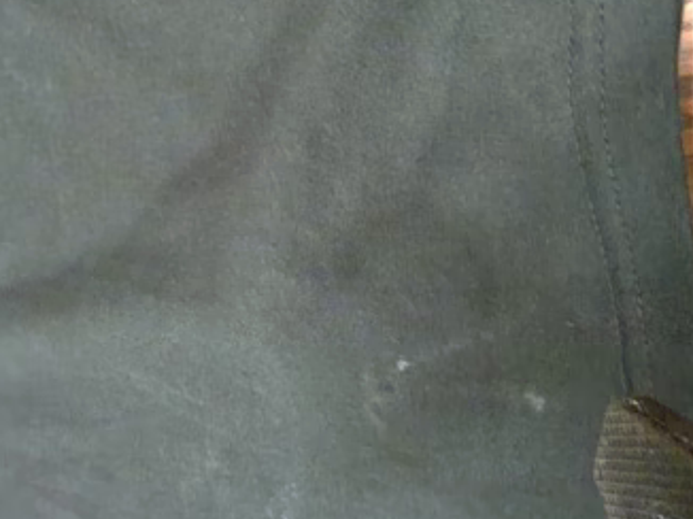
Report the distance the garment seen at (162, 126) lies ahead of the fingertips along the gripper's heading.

0.127 meters

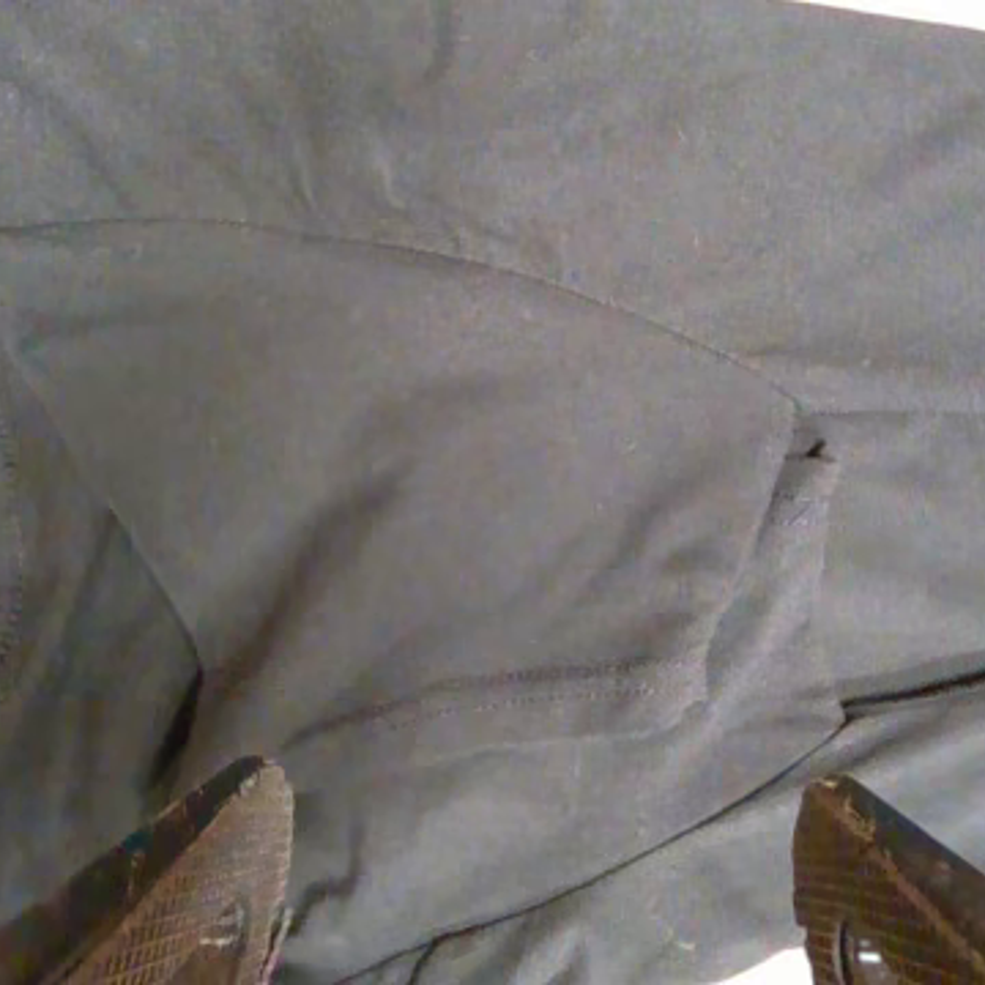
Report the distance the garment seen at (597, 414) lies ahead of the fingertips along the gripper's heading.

0.149 meters

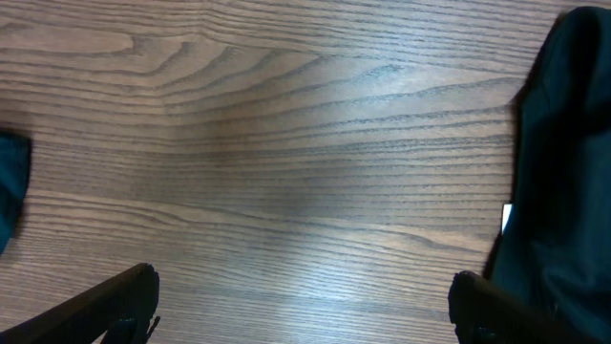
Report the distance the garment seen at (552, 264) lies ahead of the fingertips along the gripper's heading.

0.115 meters

